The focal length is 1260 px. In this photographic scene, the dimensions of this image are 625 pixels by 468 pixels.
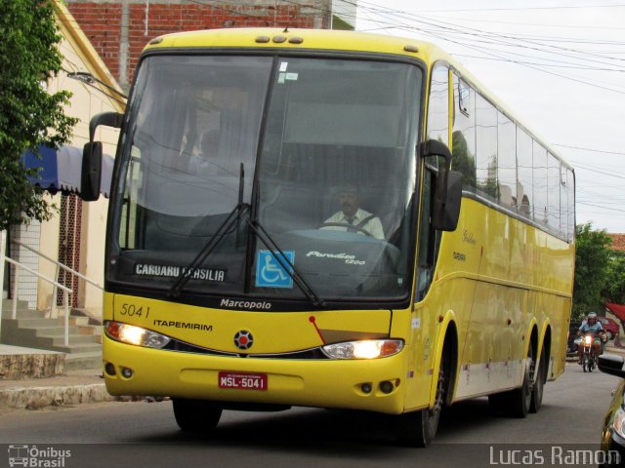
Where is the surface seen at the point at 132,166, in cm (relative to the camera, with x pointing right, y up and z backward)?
(-148, 56, -1032)

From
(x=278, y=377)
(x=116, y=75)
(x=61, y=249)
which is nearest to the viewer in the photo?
(x=278, y=377)

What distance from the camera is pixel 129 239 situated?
401 inches

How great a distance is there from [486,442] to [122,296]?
438 cm

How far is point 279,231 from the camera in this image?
988 cm

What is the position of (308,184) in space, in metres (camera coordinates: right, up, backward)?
(-0.03, 0.39, -9.99)

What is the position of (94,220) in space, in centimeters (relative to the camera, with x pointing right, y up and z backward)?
(-441, 27, -2542)

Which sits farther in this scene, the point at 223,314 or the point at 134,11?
the point at 134,11

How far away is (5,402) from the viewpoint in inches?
559

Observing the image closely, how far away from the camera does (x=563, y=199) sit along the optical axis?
19.7 metres

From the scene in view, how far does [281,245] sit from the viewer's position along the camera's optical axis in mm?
9836

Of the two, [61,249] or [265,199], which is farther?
[61,249]

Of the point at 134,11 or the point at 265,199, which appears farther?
the point at 134,11

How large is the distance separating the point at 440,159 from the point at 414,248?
1.19m

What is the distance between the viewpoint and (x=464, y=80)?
12188 mm

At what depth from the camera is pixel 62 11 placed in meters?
23.8

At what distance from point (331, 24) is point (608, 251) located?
107 feet

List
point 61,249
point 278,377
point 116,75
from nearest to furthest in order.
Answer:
point 278,377 → point 61,249 → point 116,75

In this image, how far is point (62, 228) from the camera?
24656mm

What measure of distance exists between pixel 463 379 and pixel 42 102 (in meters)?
5.36

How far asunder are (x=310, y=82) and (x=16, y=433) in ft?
13.8

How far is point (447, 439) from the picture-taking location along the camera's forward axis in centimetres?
1271

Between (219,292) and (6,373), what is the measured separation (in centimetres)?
746
